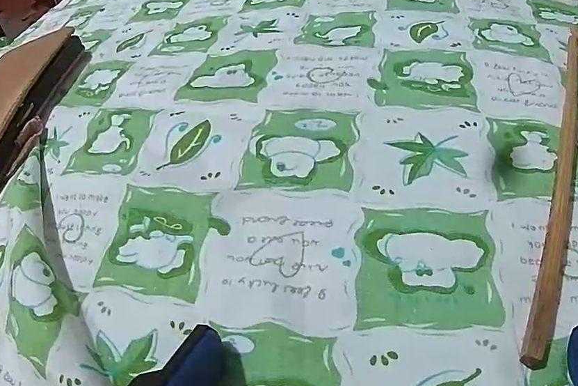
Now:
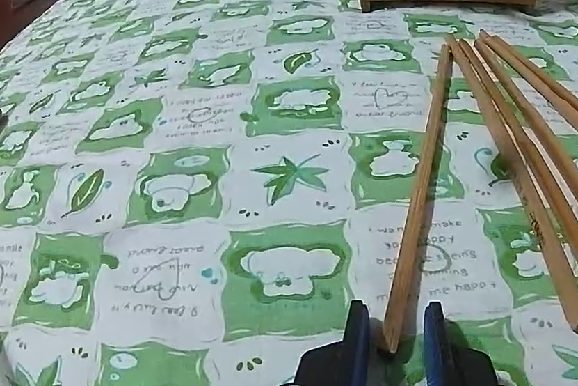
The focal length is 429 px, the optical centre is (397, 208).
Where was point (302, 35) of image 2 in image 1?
[426, 4]
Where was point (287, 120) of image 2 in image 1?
[419, 93]
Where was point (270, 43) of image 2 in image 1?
[391, 8]
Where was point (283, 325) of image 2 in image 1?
[422, 318]
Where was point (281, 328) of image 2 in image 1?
[420, 321]
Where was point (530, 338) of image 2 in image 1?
out of view
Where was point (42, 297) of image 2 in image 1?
[133, 258]
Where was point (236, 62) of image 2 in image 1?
[356, 23]
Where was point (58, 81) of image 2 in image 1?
[149, 20]
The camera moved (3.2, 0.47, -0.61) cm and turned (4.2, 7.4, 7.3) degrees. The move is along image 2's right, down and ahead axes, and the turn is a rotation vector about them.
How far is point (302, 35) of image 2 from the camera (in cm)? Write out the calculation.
Same point in image 1: (426, 4)
Lens distortion: too large to triangulate
Estimated depth ≈ 25.6 cm
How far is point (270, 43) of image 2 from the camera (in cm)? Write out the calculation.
Same point in image 1: (391, 8)
Lens distortion: too large to triangulate
Estimated depth ≈ 24.9 cm
